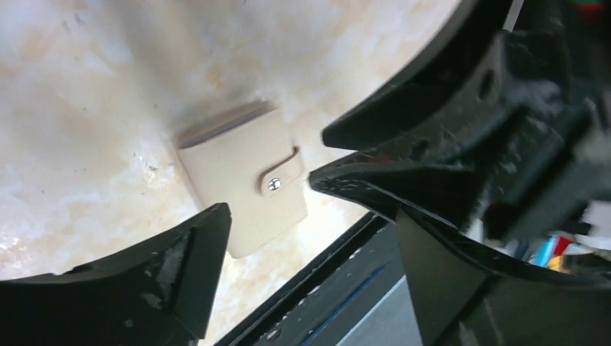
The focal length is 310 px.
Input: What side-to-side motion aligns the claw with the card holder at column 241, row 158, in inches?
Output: Left 1.9 inches
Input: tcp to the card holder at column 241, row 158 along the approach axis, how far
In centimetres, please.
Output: 6.8 centimetres
